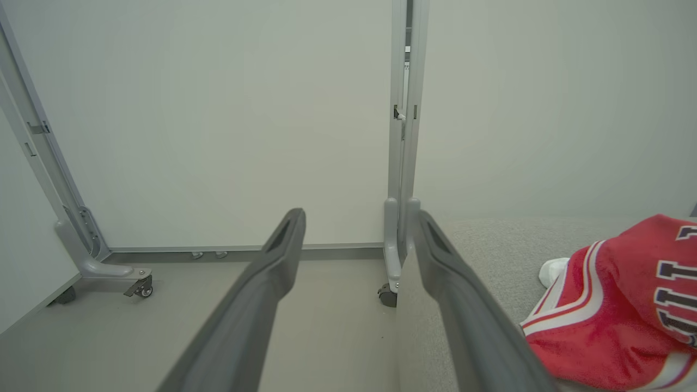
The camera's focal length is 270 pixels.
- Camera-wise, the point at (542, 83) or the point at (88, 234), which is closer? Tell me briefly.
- The point at (542, 83) is in front.
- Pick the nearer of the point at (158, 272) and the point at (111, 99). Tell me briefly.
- Should be the point at (111, 99).
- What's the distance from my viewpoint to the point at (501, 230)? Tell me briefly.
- Estimated at 39.7 centimeters.
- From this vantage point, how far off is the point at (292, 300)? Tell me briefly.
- I'd estimate 74.0 centimeters.
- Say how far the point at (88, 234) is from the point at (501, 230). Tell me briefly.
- I get 113.0 centimeters.
